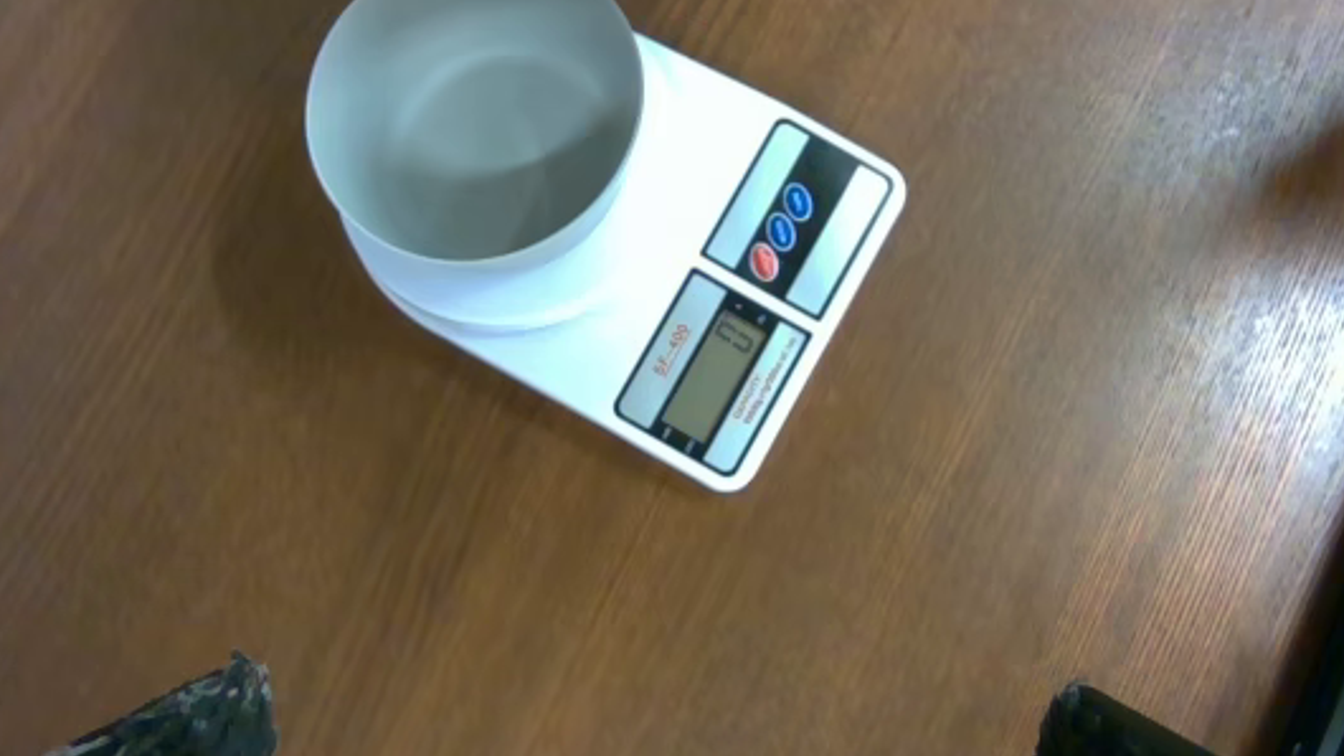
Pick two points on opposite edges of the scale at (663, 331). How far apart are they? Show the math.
Real span ≈ 15.1 cm
Opposite edges: (531, 386), (707, 69)
Span in pixels = sqrt((707 - 531)^2 + (386 - 69)^2) = 363 px
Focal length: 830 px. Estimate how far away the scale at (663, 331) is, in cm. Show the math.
Distance from the camera = focal length * real span / span in pixels = 830 * 15.1 / 363 = 34.5 cm
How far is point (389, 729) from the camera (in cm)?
34.1
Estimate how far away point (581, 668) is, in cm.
33.8
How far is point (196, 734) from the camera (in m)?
0.081
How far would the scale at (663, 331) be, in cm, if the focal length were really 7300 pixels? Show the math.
Distance from the camera = focal length * real span / span in pixels = 7300 * 15.1 / 363 = 303.7 cm
